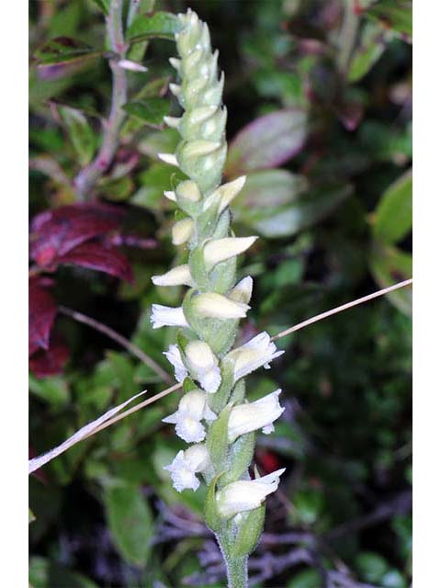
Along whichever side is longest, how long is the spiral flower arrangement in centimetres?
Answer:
7
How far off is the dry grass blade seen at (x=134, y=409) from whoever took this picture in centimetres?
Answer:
17
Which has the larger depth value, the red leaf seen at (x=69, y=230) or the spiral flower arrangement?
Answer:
red leaf
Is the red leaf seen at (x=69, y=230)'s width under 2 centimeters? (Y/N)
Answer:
Y
